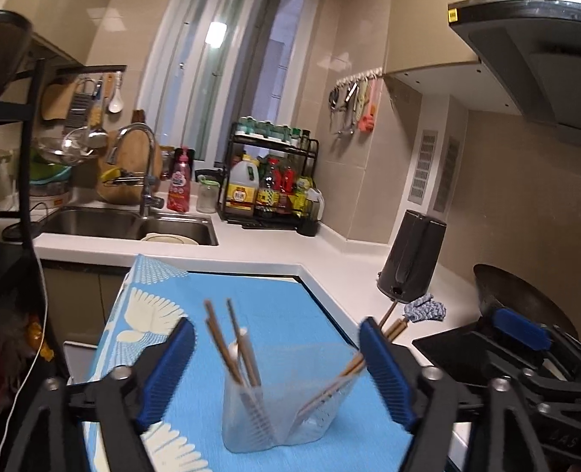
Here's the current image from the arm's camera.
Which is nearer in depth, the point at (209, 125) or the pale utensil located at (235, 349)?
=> pale utensil located at (235, 349)
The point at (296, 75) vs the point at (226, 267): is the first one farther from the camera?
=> yes
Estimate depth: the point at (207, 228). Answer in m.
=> 1.010
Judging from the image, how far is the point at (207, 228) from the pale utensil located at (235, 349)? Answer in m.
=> 0.848
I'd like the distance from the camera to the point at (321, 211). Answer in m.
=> 1.059
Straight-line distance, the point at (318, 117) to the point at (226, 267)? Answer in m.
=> 0.908
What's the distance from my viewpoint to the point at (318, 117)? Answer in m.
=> 1.213
